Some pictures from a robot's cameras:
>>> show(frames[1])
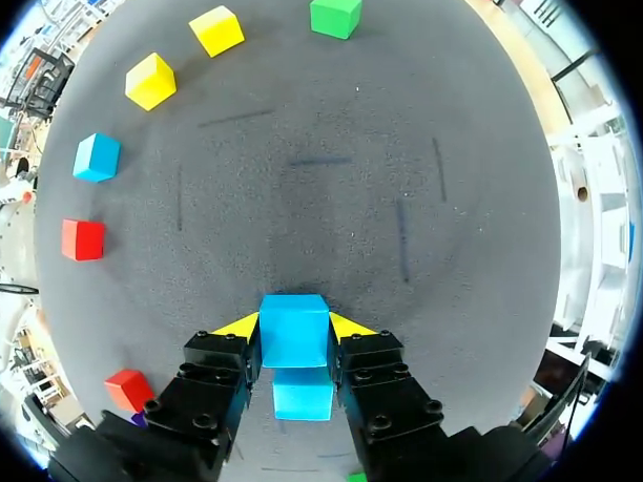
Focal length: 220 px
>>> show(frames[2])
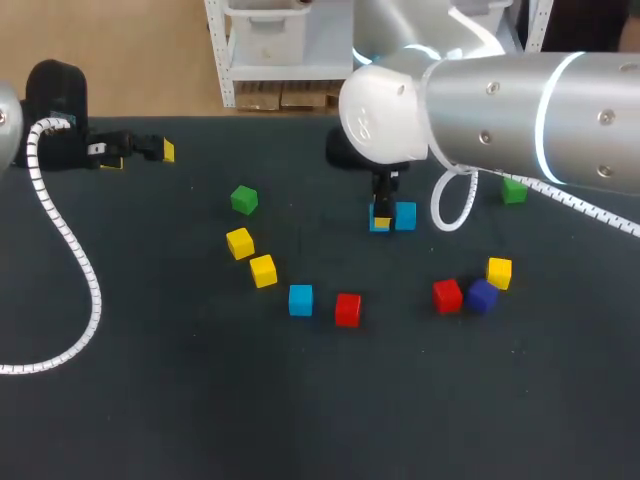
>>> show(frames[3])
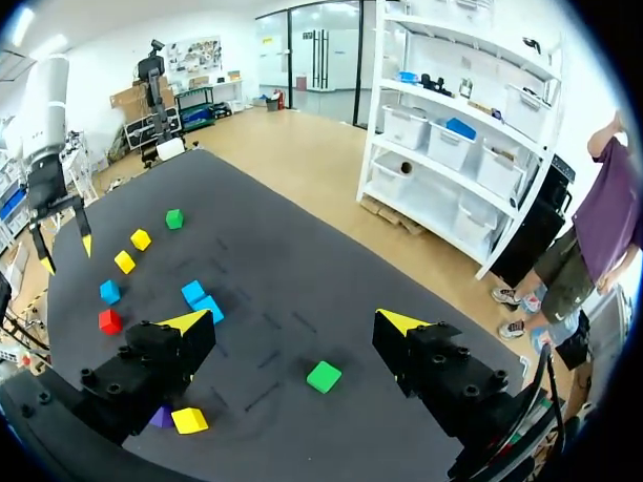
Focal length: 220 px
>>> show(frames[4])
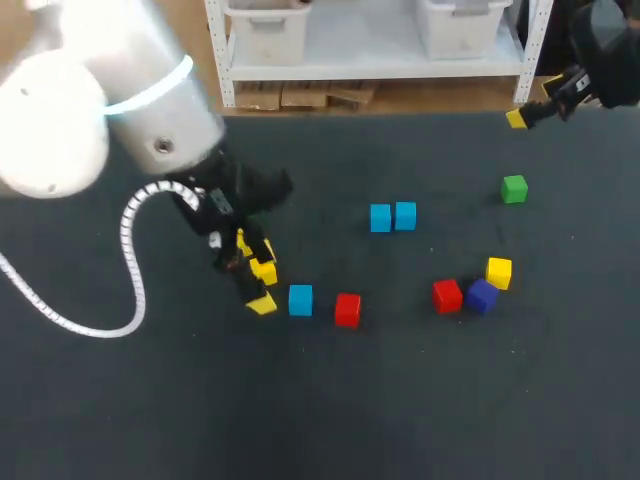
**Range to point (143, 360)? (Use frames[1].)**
approx. 4.6 inches

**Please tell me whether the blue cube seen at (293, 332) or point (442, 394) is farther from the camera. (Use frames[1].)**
point (442, 394)

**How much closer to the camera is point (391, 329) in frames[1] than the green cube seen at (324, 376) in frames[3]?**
4.1 inches

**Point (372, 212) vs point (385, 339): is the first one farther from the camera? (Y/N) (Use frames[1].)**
Y

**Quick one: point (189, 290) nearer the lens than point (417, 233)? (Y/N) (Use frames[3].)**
Y

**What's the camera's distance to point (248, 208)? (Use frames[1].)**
approx. 4.5 inches

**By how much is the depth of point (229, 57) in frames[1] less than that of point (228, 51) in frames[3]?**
90.8 inches

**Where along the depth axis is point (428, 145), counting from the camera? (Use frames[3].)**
approx. 43.8 inches

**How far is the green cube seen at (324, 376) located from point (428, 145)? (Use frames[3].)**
approx. 51.4 inches

